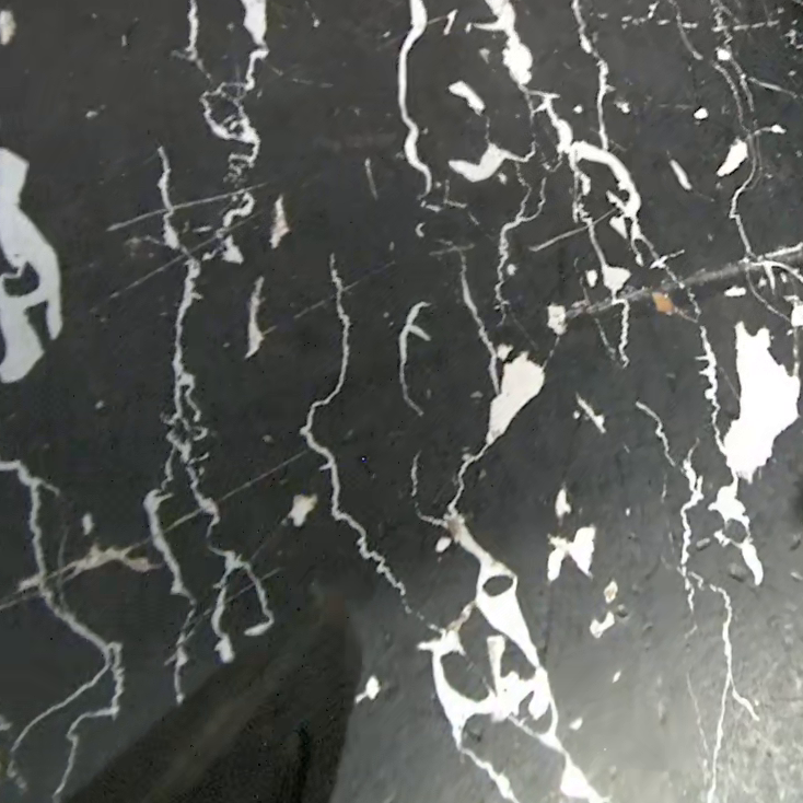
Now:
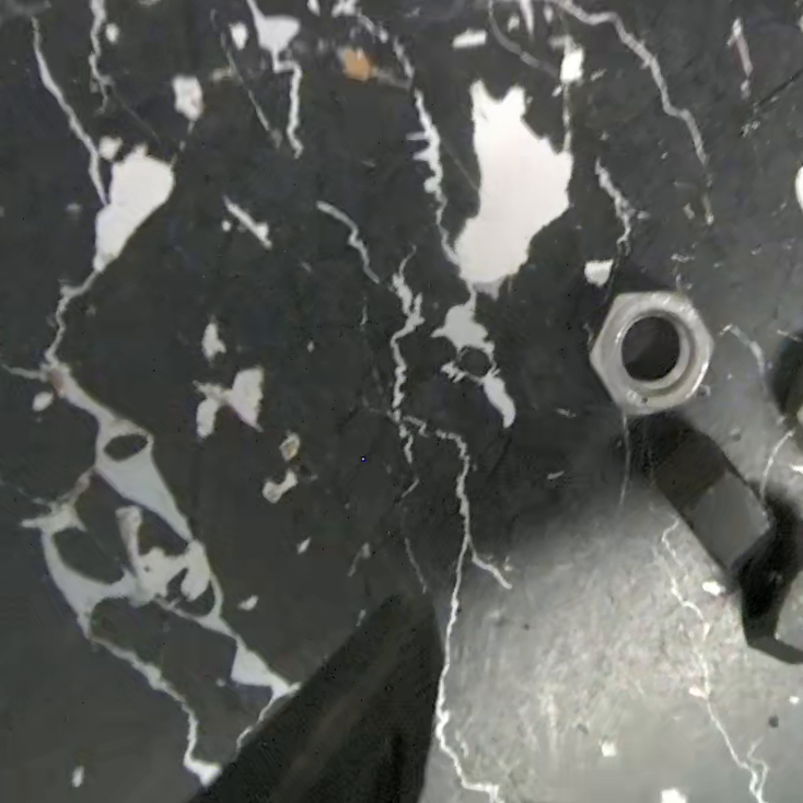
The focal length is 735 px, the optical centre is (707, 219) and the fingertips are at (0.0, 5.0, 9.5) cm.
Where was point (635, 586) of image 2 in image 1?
out of view
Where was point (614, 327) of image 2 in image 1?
out of view
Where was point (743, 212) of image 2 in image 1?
out of view
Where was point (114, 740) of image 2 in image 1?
out of view
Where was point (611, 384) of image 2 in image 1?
out of view
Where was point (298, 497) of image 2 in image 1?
[614, 634]
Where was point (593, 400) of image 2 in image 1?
out of view
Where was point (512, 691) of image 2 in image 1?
out of view
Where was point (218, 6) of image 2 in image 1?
[579, 256]
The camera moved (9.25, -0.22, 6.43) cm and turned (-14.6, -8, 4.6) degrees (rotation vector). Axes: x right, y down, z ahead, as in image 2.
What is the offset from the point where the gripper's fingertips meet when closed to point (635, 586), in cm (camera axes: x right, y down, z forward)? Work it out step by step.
Match in image 1: out of view, so can't triangulate
Estimated depth ≈ 16.0 cm
Right of the camera ≈ -1.6 cm
Down from the camera ≈ 7.5 cm
From the fingertips = (right, down, depth) − fingertips = (-1.6, 7.5, 16.0) − (0.0, 5.0, 9.5) = (-1.6, 2.5, 6.5) cm
Between the fingers? no
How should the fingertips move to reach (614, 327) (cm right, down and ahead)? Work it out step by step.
Match in image 1: out of view, so can't triangulate
Estimated depth ≈ 15.1 cm
Right of the camera = (x − centre x) × depth ÷ focal length = (614 − 707) × 15.1 ÷ 735 = -1.9 cm
Down from the camera = (y − centre y) × depth ÷ focal length = (327 − 219) × 15.1 ÷ 735 = 2.2 cm
From the fingertips = (right, down, depth) − fingertips = (-1.9, 2.2, 15.1) − (0.0, 5.0, 9.5) = (-1.9, -2.8, 5.6) cm
Between the fingers? no
